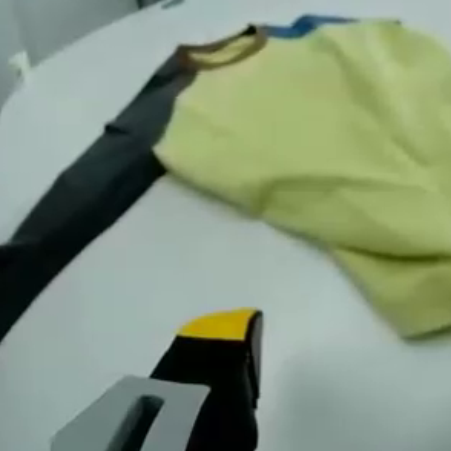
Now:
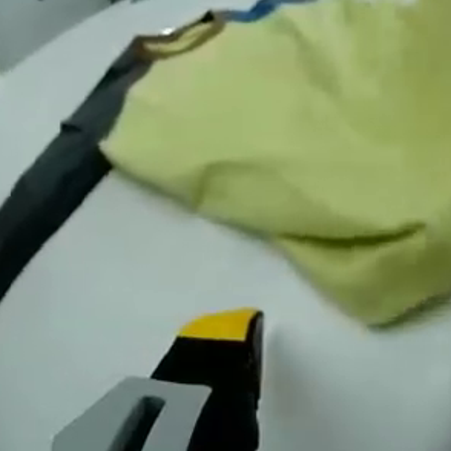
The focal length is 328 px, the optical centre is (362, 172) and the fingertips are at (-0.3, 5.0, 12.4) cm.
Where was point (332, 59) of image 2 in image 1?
[376, 82]
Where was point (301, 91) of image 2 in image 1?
[347, 111]
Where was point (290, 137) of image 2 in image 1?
[344, 154]
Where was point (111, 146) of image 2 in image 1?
[164, 152]
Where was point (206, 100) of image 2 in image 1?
[258, 113]
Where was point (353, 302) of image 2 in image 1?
[399, 313]
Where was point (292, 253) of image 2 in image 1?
[347, 266]
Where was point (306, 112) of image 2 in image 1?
[353, 133]
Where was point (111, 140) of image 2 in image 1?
[163, 145]
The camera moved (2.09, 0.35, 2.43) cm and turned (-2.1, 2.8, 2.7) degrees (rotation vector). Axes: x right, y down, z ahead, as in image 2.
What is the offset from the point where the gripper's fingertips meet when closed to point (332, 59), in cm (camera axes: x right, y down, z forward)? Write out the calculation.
In image 1: (376, 82)
Lens distortion: too large to triangulate
Depth: about 28.0 cm
Right of the camera: about -2.7 cm
Down from the camera: about -10.2 cm
Offset = (right, down, depth) - fingertips = (-2.7, -10.2, 28.0) - (-0.3, 5.0, 12.4) = (-2.4, -15.2, 15.6) cm
Between the fingers? no
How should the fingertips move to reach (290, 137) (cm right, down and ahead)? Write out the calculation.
In image 1: (344, 154)
Lens distortion: small
Without the rotation = (344, 154) rotated by (2.1, -2.8, -2.7) degrees = (327, 143)
Disparity in x = 327 - 290 = 37 px
Pixels from centre = 327 - 362 = -35 px
Depth = (focal length * move right - pixels from centre * move ahead) / disparity = (328 * 2.09 - (-35) * 2.43) / 37 = (685.52 - (-85.05)) / 37 = 770.57 / 37 = 20.8 cm
Right of the camera = (x - centre x) * depth / focal length = (290 - 362) * 20.8 / 328 = -4.6 cm
Down from the camera = (y - centre y) * depth / focal length = (137 - 172) * 20.8 / 328 = -2.2 cm
Offset = (right, down, depth) - fingertips = (-4.6, -2.2, 20.8) - (-0.3, 5.0, 12.4) = (-4.3, -7.2, 8.4) cm
Between the fingers? no
